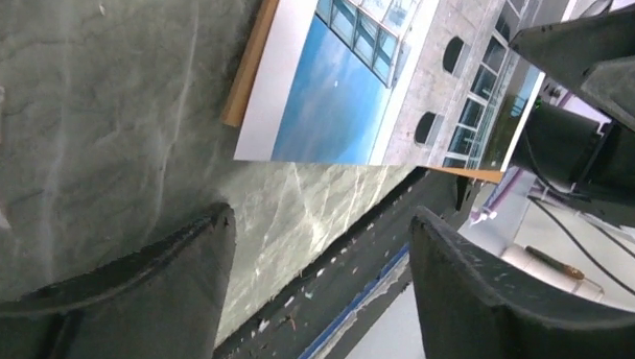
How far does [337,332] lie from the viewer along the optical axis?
27.9cm

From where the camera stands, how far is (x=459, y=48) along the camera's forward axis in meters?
0.21

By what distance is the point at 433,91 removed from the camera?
0.679 feet

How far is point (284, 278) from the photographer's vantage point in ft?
0.68

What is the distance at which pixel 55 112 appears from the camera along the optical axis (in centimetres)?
9.6

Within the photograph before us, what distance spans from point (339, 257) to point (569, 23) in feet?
0.63

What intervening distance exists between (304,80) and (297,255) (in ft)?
0.31

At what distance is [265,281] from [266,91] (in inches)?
3.80

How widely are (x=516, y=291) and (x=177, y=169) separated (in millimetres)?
92

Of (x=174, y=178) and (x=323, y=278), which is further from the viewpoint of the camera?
(x=323, y=278)

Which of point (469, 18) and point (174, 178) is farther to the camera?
point (469, 18)

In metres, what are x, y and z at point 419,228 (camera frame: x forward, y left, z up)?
(0.127, -0.029, -0.014)

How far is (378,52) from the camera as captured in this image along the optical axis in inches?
6.29

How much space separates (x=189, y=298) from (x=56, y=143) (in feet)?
0.15

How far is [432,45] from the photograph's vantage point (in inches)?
7.45

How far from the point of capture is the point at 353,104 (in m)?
0.16

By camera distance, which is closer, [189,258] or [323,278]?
[189,258]

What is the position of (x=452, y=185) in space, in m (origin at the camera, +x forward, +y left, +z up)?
(0.343, -0.104, -0.004)

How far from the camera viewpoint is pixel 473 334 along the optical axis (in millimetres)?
74

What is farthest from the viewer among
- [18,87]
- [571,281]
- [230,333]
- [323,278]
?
[571,281]

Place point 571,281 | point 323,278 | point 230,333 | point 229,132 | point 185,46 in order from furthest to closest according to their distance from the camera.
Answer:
point 571,281 → point 323,278 → point 230,333 → point 229,132 → point 185,46

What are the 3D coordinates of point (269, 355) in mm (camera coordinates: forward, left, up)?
(229, 23, -87)
